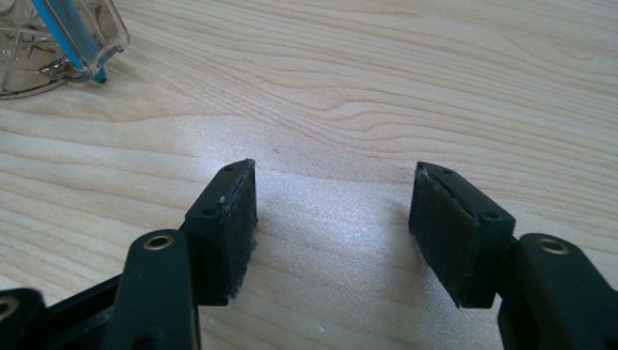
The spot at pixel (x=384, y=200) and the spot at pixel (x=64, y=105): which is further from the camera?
The spot at pixel (x=64, y=105)

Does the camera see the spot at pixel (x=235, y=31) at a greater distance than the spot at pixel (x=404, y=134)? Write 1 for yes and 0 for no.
1

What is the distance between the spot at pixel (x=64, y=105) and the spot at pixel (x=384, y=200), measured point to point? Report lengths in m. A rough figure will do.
0.14 metres

